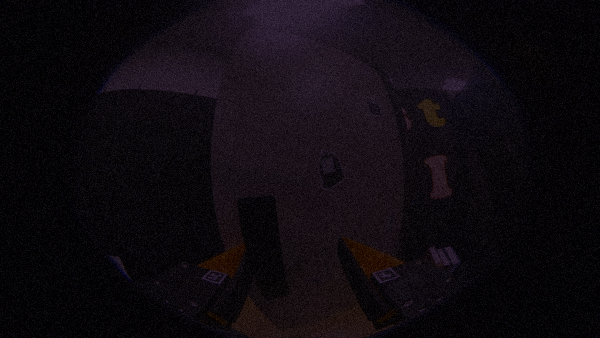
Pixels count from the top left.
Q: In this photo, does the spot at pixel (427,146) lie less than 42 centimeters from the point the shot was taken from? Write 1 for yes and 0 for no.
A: 0
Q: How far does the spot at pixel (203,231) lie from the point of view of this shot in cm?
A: Looks like 81.1 centimeters.
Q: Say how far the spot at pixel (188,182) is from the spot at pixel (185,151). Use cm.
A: Looks like 24.0 centimeters.
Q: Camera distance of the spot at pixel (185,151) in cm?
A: 80.1 centimeters from the camera.
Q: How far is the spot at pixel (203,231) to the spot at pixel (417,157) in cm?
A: Around 149.0 centimeters.
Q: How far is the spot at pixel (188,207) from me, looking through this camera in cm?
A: I'd estimate 76.8 centimeters.
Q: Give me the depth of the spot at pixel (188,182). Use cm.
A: Somewhere near 79.7 centimeters.
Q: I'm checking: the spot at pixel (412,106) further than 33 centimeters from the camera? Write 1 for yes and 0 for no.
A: 1
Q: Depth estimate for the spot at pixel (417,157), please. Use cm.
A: The spot at pixel (417,157) sits about 75.2 centimeters away.
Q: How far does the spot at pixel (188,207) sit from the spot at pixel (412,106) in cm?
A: About 169.3 centimeters.
